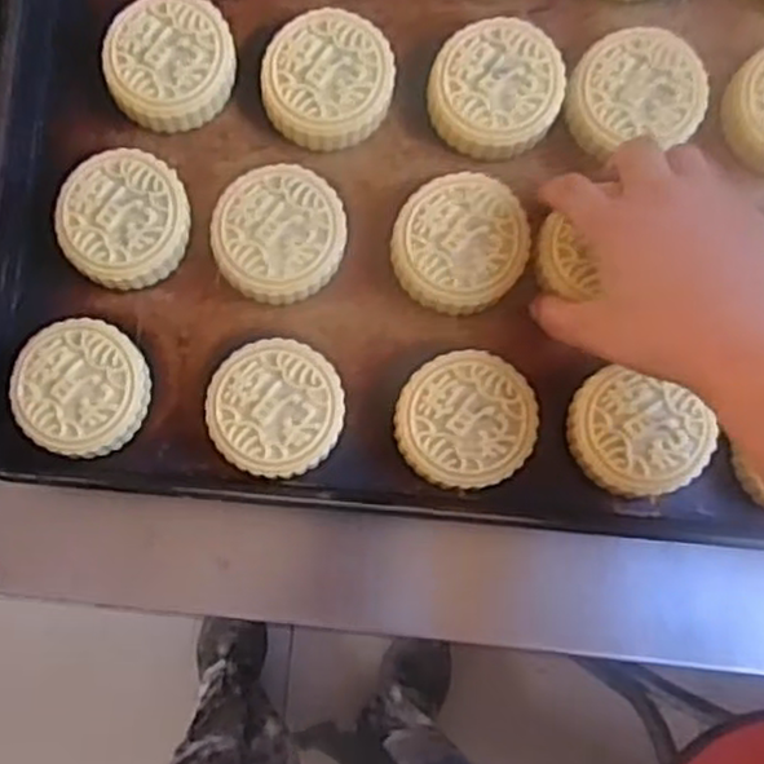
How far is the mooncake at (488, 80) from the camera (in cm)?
49.3
